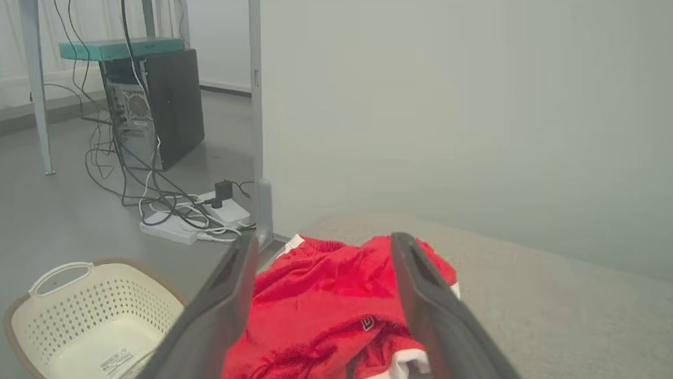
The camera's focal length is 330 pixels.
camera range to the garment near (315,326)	23.0 cm
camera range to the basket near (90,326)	67.3 cm
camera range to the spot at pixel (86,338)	65.9 cm
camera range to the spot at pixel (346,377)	23.9 cm
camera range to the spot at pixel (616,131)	58.1 cm
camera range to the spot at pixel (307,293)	27.6 cm
